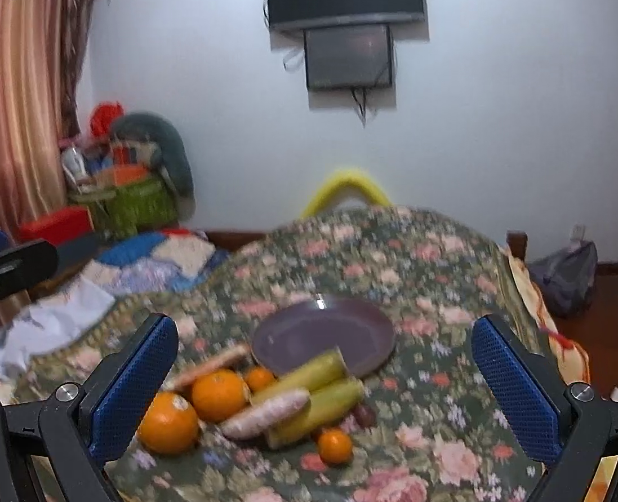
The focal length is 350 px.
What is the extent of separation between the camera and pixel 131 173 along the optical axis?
1611mm

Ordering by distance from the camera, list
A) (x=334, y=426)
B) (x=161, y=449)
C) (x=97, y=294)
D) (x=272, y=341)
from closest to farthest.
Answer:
(x=161, y=449) → (x=334, y=426) → (x=272, y=341) → (x=97, y=294)

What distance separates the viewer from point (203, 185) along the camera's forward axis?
188.5cm

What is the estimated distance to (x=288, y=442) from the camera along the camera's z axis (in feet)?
0.997

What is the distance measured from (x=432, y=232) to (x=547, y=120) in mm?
1136

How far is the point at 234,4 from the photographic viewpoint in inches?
56.78

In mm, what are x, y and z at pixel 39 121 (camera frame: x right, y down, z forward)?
(-1488, -661, 1383)

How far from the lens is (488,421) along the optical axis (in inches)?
12.62

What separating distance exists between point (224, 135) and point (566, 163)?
1788mm

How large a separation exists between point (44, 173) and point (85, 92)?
741 mm

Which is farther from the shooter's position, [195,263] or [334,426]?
[195,263]

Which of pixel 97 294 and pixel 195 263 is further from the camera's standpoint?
pixel 195 263

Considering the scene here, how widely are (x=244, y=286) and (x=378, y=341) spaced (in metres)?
0.269

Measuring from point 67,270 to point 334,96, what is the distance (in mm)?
1372

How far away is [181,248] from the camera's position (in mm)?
1194

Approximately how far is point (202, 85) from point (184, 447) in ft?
5.896

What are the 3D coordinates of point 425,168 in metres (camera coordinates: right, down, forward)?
(0.554, -0.386, 1.560)

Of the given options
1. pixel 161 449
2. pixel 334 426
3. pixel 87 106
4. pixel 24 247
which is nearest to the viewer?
pixel 24 247

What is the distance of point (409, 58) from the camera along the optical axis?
1368 millimetres

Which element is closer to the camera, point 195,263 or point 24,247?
point 24,247

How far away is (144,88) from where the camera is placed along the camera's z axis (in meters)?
1.744

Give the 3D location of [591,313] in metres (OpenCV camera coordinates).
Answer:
(1.353, 0.339, 1.255)

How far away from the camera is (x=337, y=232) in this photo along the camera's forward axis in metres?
0.823
